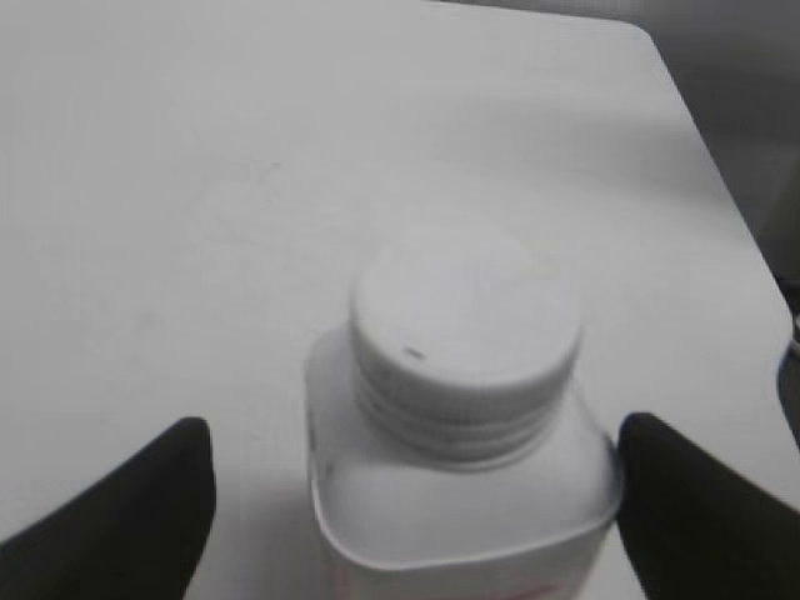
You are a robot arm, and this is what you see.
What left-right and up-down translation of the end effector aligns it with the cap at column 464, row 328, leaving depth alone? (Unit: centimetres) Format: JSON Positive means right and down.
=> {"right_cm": 0.8, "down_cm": -3.3}
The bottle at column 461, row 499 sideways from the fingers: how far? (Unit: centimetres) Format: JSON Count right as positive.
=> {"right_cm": 0.8}
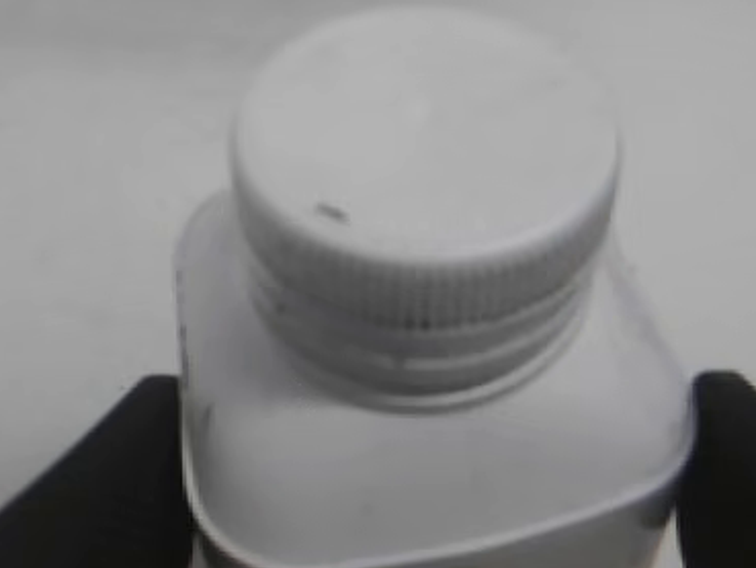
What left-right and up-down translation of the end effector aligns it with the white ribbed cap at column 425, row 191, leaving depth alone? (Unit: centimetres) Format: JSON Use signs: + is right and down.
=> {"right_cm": -0.2, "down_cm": -3.9}
